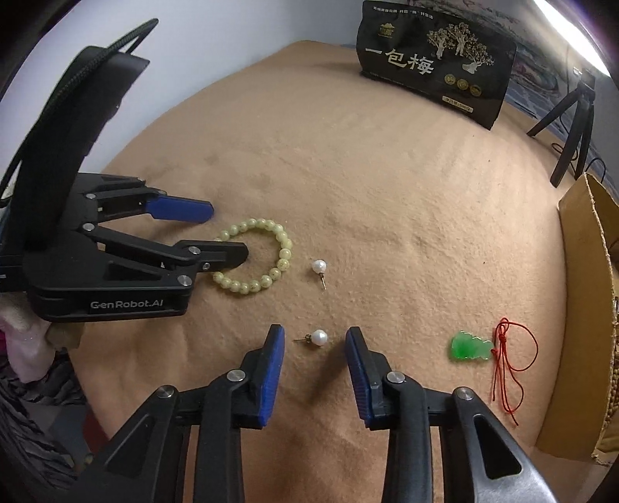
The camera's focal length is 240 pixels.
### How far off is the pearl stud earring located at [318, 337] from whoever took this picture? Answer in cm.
12.7

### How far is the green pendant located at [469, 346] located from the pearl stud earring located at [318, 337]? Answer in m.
0.092

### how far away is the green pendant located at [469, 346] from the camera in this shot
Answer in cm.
11.5

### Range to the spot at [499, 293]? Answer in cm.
12.6

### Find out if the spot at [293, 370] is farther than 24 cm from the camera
Nope

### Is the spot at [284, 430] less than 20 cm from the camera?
Yep

